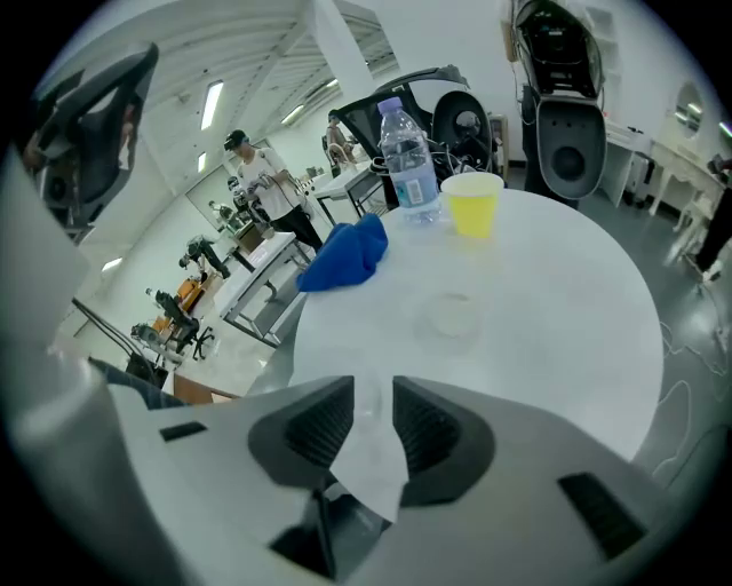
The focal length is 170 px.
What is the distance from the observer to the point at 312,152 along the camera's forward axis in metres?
3.999

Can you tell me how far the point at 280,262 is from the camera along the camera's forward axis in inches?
40.43

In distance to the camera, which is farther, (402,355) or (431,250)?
(431,250)

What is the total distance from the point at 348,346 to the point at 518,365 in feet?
0.544

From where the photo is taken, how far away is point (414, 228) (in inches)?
10.93

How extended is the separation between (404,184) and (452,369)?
0.245 meters

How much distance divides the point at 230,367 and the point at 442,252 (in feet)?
7.584

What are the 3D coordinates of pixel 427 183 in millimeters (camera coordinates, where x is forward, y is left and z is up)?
(224, -79, 159)

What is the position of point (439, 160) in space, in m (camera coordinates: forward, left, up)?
(0.479, -0.224, 0.442)

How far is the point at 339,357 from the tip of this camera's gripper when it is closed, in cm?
8.3

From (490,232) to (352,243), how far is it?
0.620 ft

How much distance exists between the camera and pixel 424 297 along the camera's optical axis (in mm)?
187

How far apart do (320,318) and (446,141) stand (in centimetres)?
102.7

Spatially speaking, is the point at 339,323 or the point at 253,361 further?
the point at 253,361

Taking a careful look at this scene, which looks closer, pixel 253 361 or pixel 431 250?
pixel 431 250

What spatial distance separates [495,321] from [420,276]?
0.100 m

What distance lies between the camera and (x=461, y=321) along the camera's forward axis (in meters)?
0.154

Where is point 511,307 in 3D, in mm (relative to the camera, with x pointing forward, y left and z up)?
(140, -134, -16)

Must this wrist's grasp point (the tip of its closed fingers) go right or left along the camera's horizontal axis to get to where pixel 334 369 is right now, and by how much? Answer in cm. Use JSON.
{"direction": "left", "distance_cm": 3.5}

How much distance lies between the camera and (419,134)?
181 millimetres

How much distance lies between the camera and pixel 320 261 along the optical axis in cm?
23.2

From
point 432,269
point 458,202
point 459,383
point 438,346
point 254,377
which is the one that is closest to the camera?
point 459,383

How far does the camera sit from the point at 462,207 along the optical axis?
17.4 centimetres

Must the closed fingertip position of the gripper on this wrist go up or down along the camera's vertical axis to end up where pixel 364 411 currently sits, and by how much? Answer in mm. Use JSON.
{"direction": "down", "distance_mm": 55}

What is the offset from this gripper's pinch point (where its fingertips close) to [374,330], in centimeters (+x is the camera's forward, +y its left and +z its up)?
(7.9, -0.8, 1.0)

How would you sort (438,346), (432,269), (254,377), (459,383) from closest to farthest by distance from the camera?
(459,383) → (438,346) → (432,269) → (254,377)

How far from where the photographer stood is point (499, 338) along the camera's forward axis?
0.130 metres
